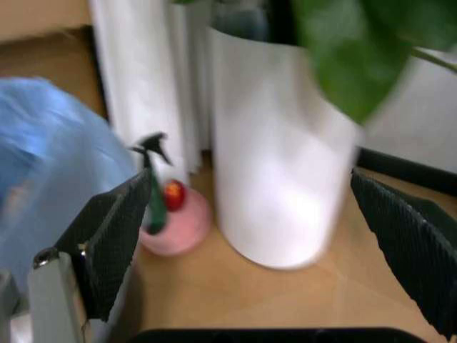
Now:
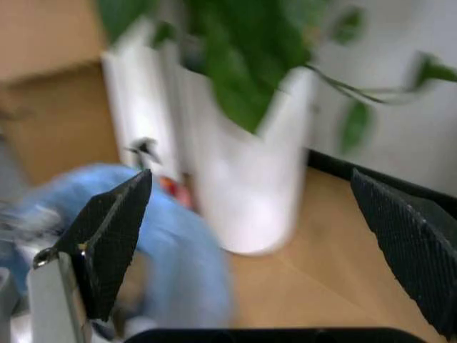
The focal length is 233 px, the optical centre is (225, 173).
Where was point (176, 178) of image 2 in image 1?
[184, 180]
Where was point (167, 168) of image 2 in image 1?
[176, 169]
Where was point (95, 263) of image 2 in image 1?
on the gripper
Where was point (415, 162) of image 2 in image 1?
[453, 150]
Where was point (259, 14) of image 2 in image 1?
out of view
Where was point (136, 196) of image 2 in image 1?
on the gripper
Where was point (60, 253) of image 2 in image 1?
on the gripper
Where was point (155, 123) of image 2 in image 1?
[163, 113]
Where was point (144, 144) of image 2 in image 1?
[156, 141]
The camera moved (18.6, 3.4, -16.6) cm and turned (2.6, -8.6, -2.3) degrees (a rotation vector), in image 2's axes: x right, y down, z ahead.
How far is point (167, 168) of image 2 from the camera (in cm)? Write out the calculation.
Same point in image 1: (176, 169)
Lens distortion: small
Corrected for the turn = (176, 169) rotated by (-2.6, 8.6, 2.3) degrees = (212, 178)
Shift in x = 212 − 167 = 45 px
Pixels from centre = 212 − 225 = -13 px
Depth = (focal length × move right − pixels from centre × move ahead) ÷ shift = (233 × 18.6 − (-13) × (-16.6)) ÷ 45 = (4333.8 − 215.8) ÷ 45 = 4118 ÷ 45 = 91.5 cm
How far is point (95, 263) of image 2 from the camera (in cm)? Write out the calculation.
Same point in image 1: it moves with the camera, so can't triangulate
Estimated depth ≈ 7.1 cm
